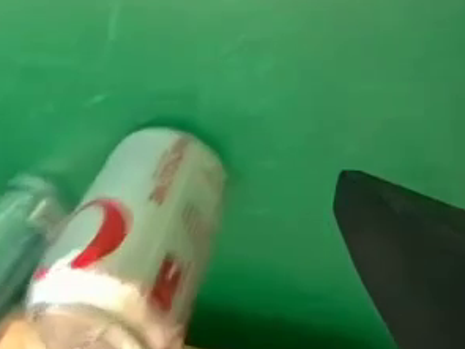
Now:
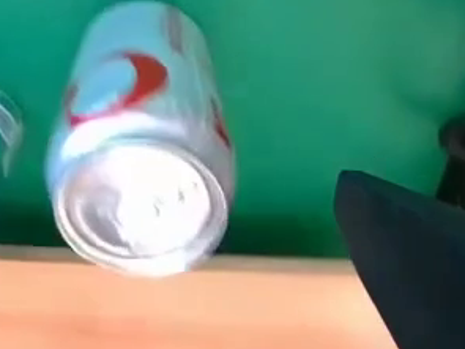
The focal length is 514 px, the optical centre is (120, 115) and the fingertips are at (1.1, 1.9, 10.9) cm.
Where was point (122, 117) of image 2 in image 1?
[70, 277]
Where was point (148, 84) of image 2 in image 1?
[103, 246]
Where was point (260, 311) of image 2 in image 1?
out of view
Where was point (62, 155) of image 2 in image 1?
[33, 296]
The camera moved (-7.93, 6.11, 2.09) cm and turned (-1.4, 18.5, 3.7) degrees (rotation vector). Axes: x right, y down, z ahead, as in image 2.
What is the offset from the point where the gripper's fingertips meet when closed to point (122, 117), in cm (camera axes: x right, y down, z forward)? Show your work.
In image 1: (70, 277)
Lens distortion: small
Corrected for the turn = (70, 277) rotated by (1.4, -18.5, -3.7) degrees = (-97, 285)
Parallax in x = -97 - 122 = -219 px
Pixels from centre = -97 - 120 = -217 px
Depth = (focal length * move right - pixels from centre * move ahead) / parallax = (514 * (-7.93) - (-217) * 2.09) / (-219) = (-4076.02 - (-453.53)) / (-219) = -3622.49 / (-219) = 16.5 cm
Right of the camera = (x - centre x) * depth / focal length = (122 - 120) * 16.5 / 514 = 0.1 cm
Down from the camera = (y - centre y) * depth / focal length = (117 - 115) * 16.5 / 514 = 0.1 cm
From the fingertips = (right, down, depth) - fingertips = (0.1, 0.1, 16.5) - (1.1, 1.9, 10.9) = (-1.0, -1.8, 5.6) cm
Would closing now pinch that exact spot? no
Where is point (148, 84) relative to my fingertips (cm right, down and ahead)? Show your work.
In image 1: (103, 246)
Lens distortion: small
Corrected for the turn = (103, 246) rotated by (1.4, -18.5, -3.7) degrees = (-61, 247)
Parallax in x = -61 - 148 = -209 px
Pixels from centre = -61 - 120 = -181 px
Depth = (focal length * move right - pixels from centre * move ahead) / parallax = (514 * (-7.93) - (-181) * 2.09) / (-209) = (-4076.02 - (-378.29)) / (-209) = -3697.73 / (-209) = 17.7 cm
Right of the camera = (x - centre x) * depth / focal length = (148 - 120) * 17.7 / 514 = 1.0 cm
Down from the camera = (y - centre y) * depth / focal length = (84 - 115) * 17.7 / 514 = -1.1 cm
From the fingertips = (right, down, depth) - fingertips = (1.0, -1.1, 17.7) - (1.1, 1.9, 10.9) = (-0.1, -3.0, 6.8) cm
Would closing now pinch that exact spot? no
